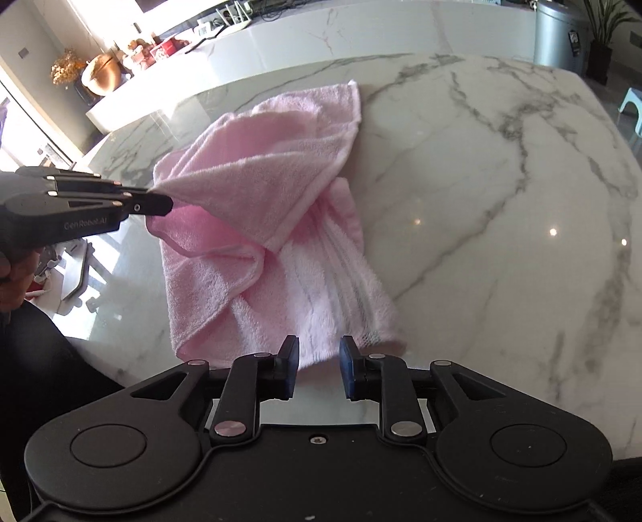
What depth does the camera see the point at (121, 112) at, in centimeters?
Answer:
171.0
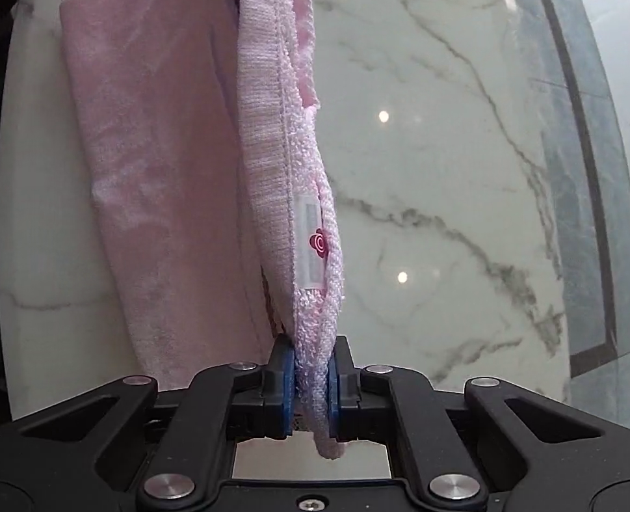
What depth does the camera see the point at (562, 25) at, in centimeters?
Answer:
125.2
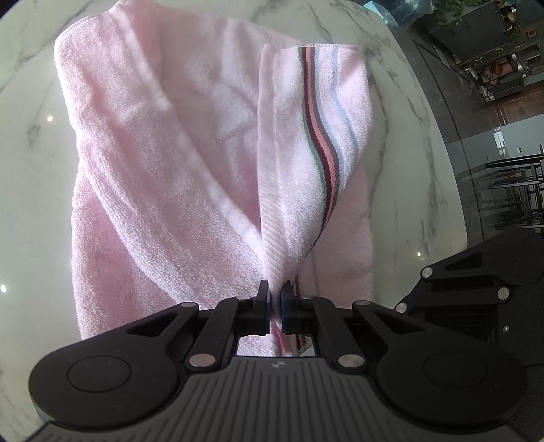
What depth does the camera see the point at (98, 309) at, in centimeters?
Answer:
13.3
